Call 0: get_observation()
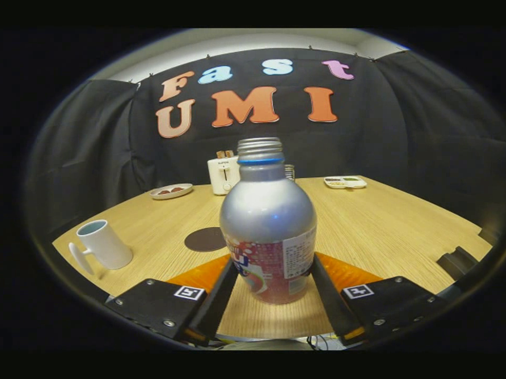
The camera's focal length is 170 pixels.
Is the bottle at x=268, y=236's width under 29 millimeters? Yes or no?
no
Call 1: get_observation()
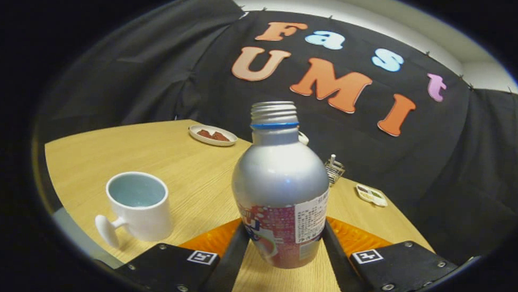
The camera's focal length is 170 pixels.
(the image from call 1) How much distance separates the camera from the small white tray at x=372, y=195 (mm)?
711
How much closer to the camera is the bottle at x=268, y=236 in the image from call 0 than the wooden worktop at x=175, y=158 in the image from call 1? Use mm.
325
